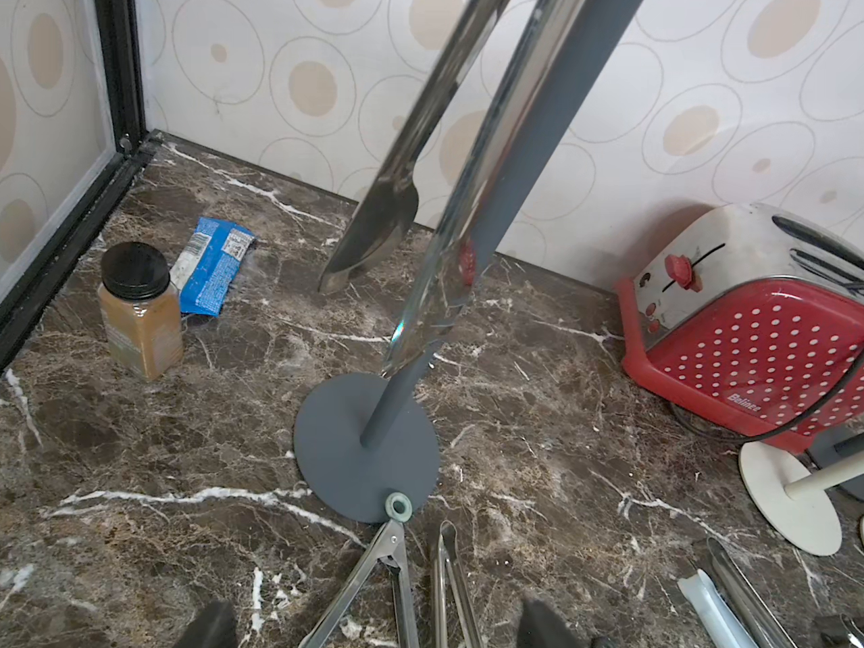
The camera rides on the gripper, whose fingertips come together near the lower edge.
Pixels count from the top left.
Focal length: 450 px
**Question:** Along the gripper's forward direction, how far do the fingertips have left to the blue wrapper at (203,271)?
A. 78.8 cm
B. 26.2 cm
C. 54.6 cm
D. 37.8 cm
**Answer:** D. 37.8 cm

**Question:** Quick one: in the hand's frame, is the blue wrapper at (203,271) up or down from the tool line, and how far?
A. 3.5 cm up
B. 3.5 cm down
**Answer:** B. 3.5 cm down

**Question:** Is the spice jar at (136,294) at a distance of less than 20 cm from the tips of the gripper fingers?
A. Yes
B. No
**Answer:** B. No

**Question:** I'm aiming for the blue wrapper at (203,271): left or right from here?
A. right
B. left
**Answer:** B. left

